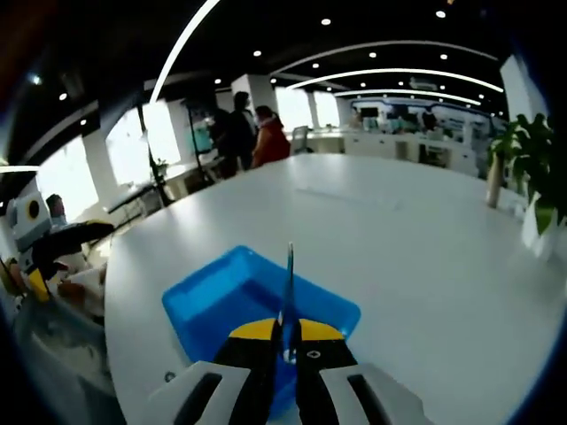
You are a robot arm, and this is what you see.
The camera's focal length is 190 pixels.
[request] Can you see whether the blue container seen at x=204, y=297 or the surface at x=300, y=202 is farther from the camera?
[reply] The surface at x=300, y=202
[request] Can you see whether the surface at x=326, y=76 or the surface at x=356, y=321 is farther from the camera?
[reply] The surface at x=326, y=76
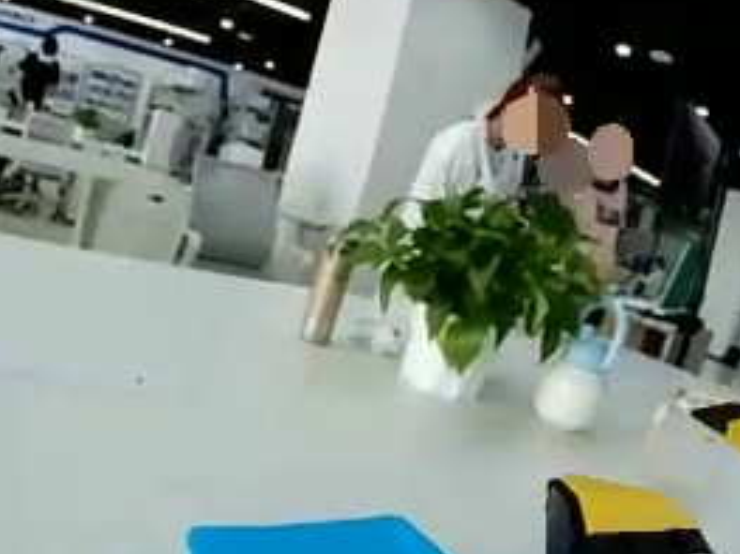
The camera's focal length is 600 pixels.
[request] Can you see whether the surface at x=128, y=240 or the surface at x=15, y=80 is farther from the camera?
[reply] The surface at x=15, y=80
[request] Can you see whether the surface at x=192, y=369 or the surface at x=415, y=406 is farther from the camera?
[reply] The surface at x=415, y=406
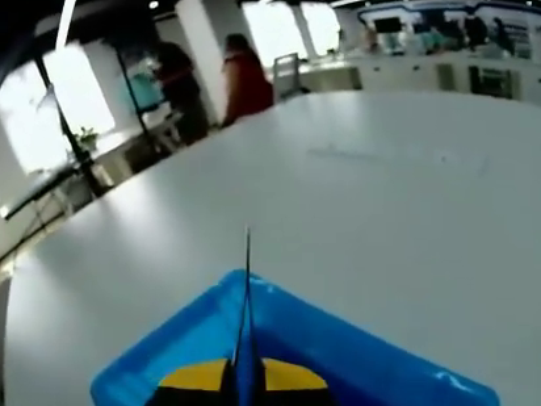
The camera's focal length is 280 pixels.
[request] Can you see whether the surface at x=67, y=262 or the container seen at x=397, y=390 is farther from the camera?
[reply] The surface at x=67, y=262
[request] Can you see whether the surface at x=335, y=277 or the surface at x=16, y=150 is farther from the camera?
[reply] The surface at x=16, y=150
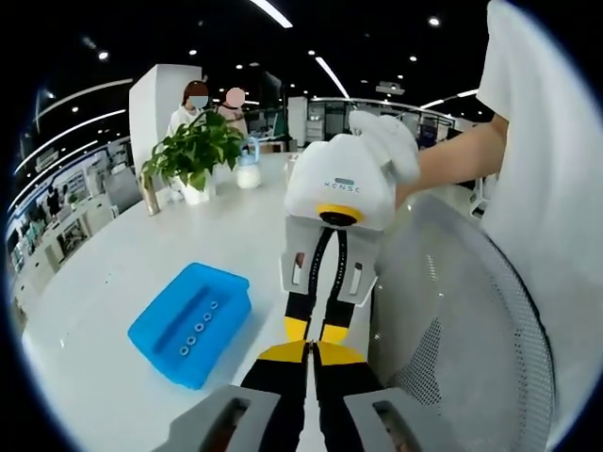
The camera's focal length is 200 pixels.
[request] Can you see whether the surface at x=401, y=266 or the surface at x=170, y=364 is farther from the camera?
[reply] The surface at x=401, y=266
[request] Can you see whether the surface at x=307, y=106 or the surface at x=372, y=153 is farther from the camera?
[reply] The surface at x=307, y=106
